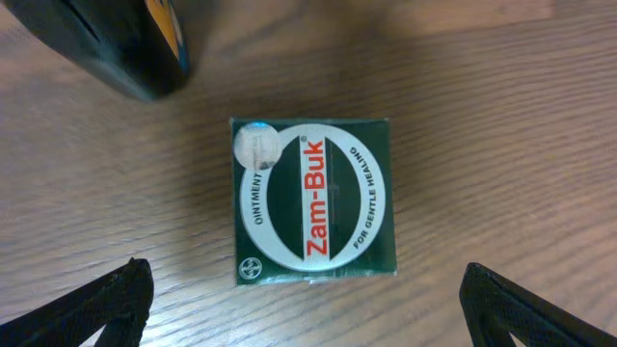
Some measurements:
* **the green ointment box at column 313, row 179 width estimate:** 5.9 cm
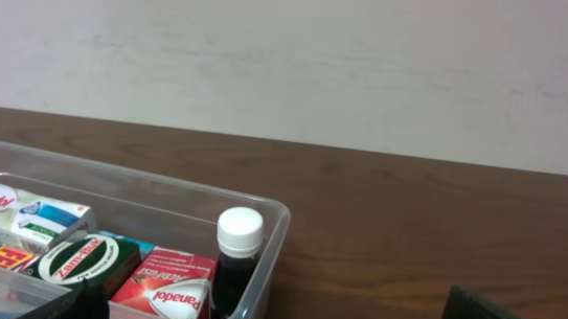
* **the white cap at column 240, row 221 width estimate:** 2.7 cm
